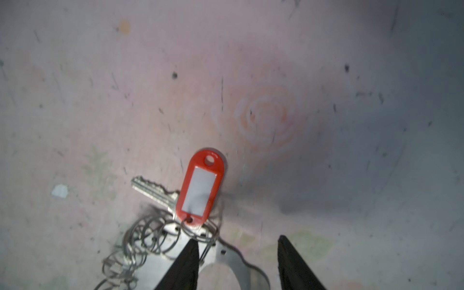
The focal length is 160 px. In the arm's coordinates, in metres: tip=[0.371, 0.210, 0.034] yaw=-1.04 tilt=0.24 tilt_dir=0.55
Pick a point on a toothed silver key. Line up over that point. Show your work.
Toothed silver key: at (153, 191)
Where the gripper would land: (235, 221)
Offset right in the picture ≈ -0.055 m
Offset up in the picture ≈ 0.022 m
Picture right, in the arm's axes = (cos(yaw), sin(yaw)) = (cos(-1.04), sin(-1.04)) = (0.506, -0.862)
Picture up, in the arm's axes = (-sin(yaw), cos(yaw)) = (0.862, 0.506)
Move = offset right × picture right + offset up × picture up = -0.055 × (0.506, -0.862) + 0.022 × (0.862, 0.506) = (-0.009, 0.059) m
Goal = tip + move = (0.371, 0.210) + (-0.009, 0.059) = (0.362, 0.269) m
Distance to move = √((-0.009)² + 0.059²) = 0.060 m
Lined up already (within 0.02 m)? 0.060 ≥ 0.02, so no
